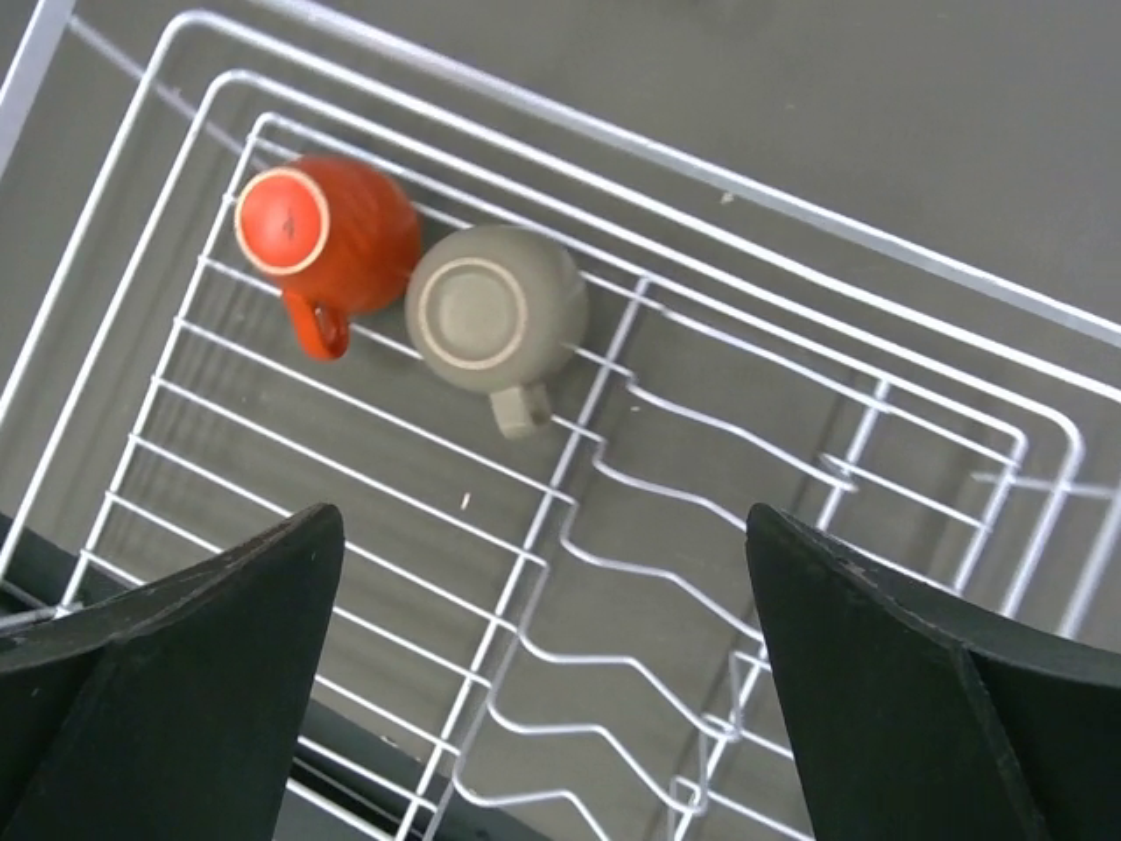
Input: Physically speaking, which is wider, the cup or the handle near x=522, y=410?
Output: the cup
Input: Along the horizontal axis of the image, is the handle left or right of the cup?
Output: right
Input: To get to the handle, what vertical direction in the photo does the cup need to move in?
Output: down
